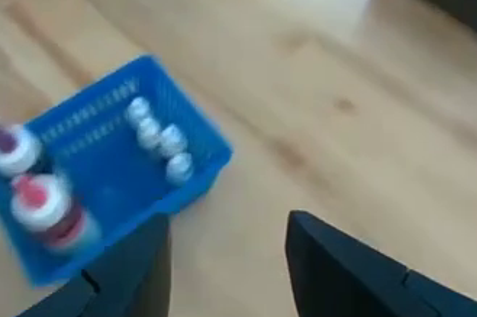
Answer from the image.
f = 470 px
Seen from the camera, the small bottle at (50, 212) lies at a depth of 27 centimeters.
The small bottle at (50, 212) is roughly 3 centimeters across.
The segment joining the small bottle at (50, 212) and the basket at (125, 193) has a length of 11 centimeters.
